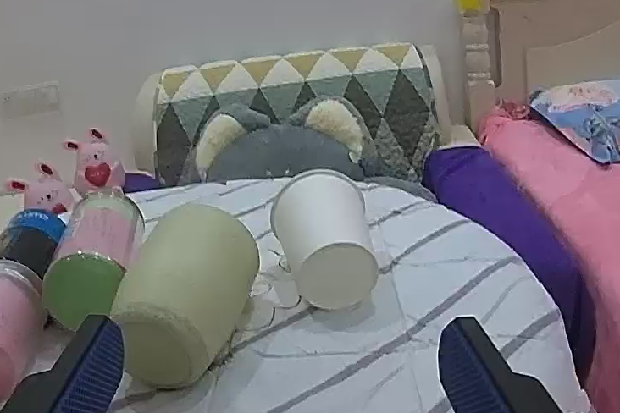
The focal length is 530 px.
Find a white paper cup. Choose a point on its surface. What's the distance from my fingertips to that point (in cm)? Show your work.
Where the fingertips would meet: pixel (283, 334), depth ≈ 12.9 cm
White paper cup: pixel (318, 218), depth ≈ 34.3 cm
Forward = object depth - fingertip depth = 34.3 - 12.9 = 21.4 cm
Right of the fingertips ≈ 2.5 cm
Down from the fingertips ≈ -1.8 cm
Total distance = sqrt(forward^2 + right^2 + down^2) = sqrt(21.4^2 + 2.5^2 + (-1.8)^2) = 21.6 cm
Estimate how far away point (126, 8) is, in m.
1.348
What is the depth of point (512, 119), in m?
1.217
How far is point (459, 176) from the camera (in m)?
0.938
